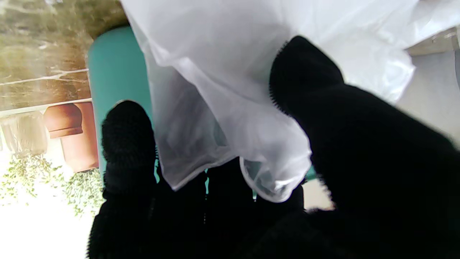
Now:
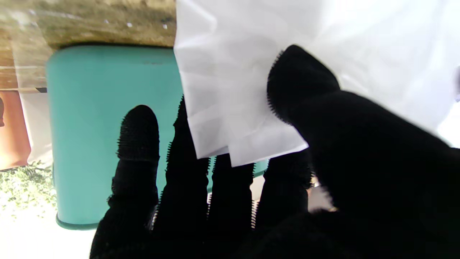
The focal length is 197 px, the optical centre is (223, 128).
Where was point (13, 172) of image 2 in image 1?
[90, 173]
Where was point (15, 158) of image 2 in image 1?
[91, 161]
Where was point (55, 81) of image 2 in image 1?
[95, 70]
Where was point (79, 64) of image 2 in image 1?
[113, 48]
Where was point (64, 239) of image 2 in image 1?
hidden
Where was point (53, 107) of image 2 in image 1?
[95, 97]
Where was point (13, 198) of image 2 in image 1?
[92, 196]
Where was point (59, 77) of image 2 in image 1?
[97, 65]
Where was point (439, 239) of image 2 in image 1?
on the gripper
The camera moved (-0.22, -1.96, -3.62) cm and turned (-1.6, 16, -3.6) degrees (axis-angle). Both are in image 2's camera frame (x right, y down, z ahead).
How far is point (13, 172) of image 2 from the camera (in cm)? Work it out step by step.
In image 1: (90, 173)
Lens distortion: too large to triangulate
Estimated depth ≈ 39.6 cm
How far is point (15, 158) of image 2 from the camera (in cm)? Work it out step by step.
In image 1: (91, 161)
Lens distortion: too large to triangulate
Estimated depth ≈ 39.3 cm
